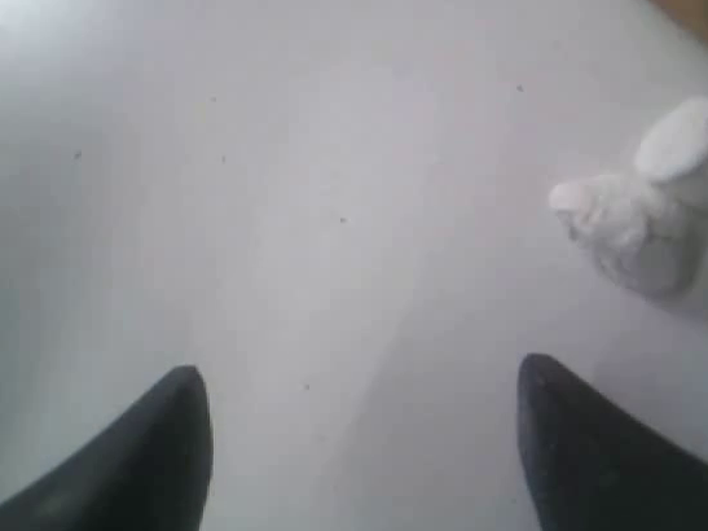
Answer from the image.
- Which object lies further away from the lens, pixel (555, 504) or pixel (124, 312)?
= pixel (124, 312)
- Does pixel (144, 430) or pixel (504, 161) sit farther from the camera?
= pixel (504, 161)
- Would pixel (35, 200) be farther from the viewpoint than pixel (519, 302)? Return a boolean.
= true
- Using depth, how far is pixel (124, 312) from pixel (475, 193) (millimetres)? Digits only.
= 105
- What distance separates pixel (475, 193) from the camera (millimetres)? Digits only.
= 155
- What distance separates pixel (519, 302) from pixel (504, 161) (millimetres)? Digits only.
= 34
